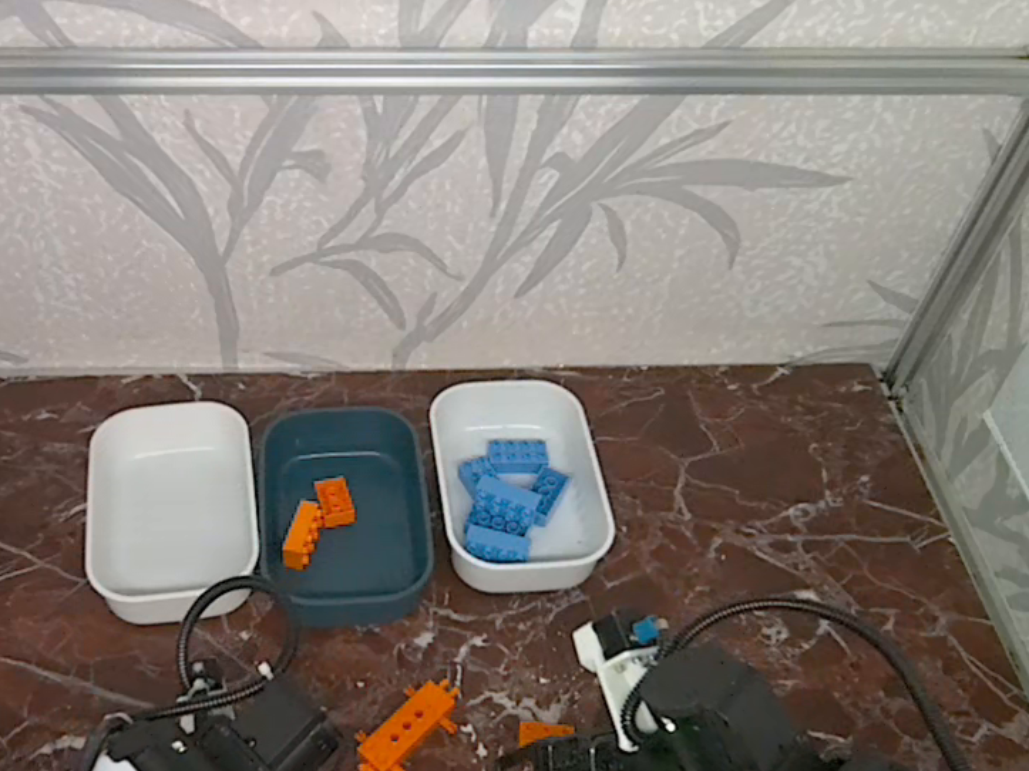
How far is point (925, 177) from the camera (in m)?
1.076
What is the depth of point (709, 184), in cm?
108.3
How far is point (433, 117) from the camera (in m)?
1.021
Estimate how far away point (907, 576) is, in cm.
105.9
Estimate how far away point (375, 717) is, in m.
0.957
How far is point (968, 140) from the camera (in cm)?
104.0
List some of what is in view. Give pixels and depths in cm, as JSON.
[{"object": "blue lego brick", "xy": [547, 482], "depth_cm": 110.4}, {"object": "orange lego brick", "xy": [302, 534], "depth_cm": 105.1}, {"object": "blue lego brick", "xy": [481, 480], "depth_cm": 108.1}, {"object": "blue lego brick held", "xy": [520, 457], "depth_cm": 113.1}, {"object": "teal plastic bin", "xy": [360, 573], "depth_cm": 107.6}, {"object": "long orange lego brick", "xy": [423, 711], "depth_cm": 94.3}]
